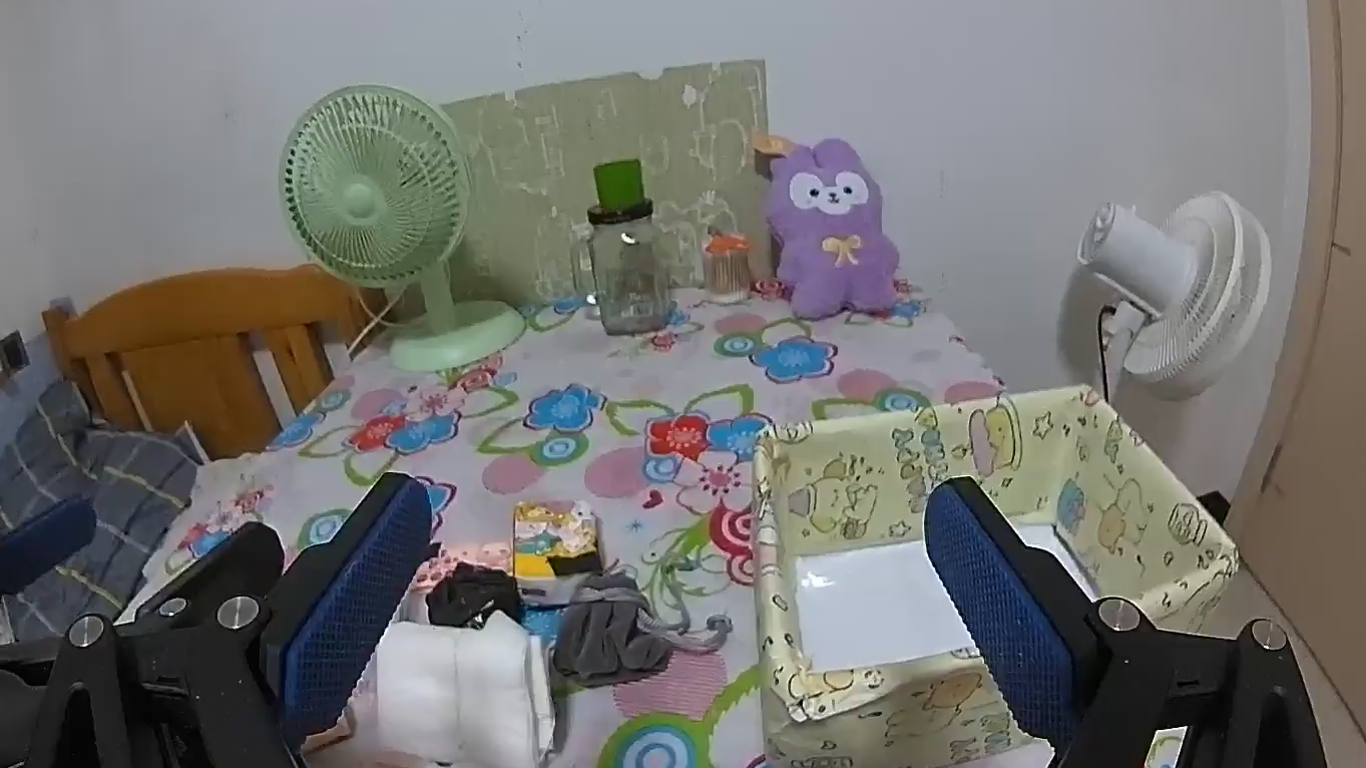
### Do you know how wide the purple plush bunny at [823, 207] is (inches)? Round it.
roughly 5 in

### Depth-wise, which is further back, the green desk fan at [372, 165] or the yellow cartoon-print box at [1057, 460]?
the green desk fan

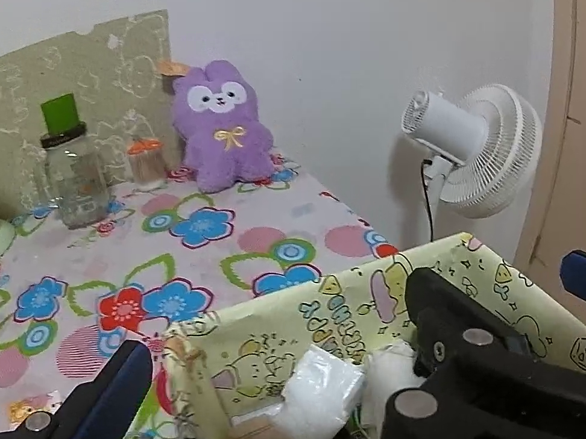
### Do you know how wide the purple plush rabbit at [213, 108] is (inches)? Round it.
roughly 5 in

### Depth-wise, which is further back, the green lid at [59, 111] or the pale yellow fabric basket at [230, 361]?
the green lid

